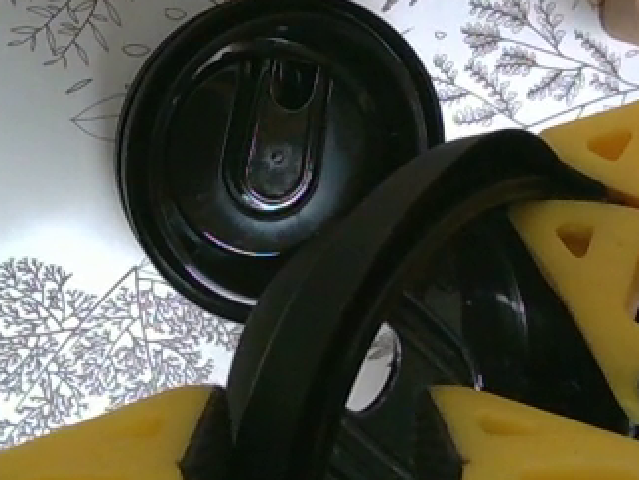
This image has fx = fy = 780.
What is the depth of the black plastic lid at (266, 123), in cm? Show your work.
Physical size ≈ 8.5 cm
Endpoints: (139, 239), (380, 20)
Apparent size = sqrt((380 - 139)^2 + (239 - 20)^2) = 326 px
Depth = focal length * physical size / apparent size = 780 * 8.5 / 326 = 20.3 cm
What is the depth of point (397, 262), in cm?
9.1
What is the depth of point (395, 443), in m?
0.12
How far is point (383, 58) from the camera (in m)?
0.21
